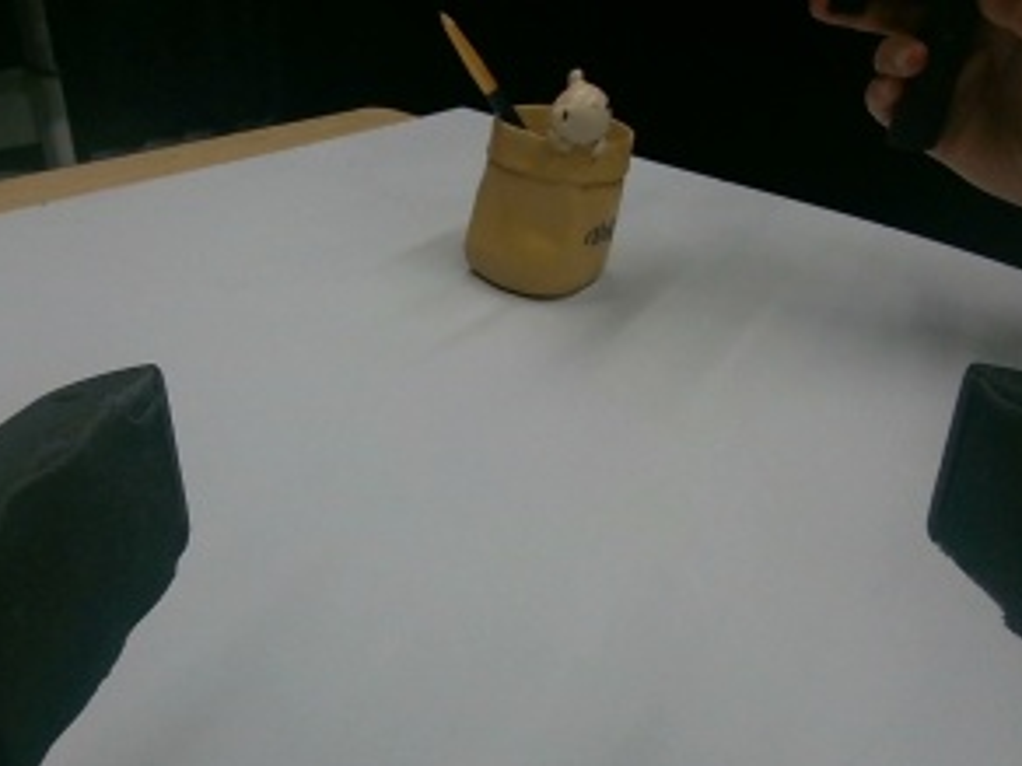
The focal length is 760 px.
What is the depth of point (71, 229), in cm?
39.0
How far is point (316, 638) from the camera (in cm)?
20.3
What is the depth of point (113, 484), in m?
0.072
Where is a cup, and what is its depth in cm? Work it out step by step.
Position in the image: (544, 222)
Edge pixels: (527, 295), (558, 148)
Apparent size = sqrt((558 - 527)^2 + (295 - 148)^2) = 150 px
Actual size: about 7.2 cm
Depth = focal length * actual size / apparent size = 760 * 7.2 / 150 = 36.5 cm
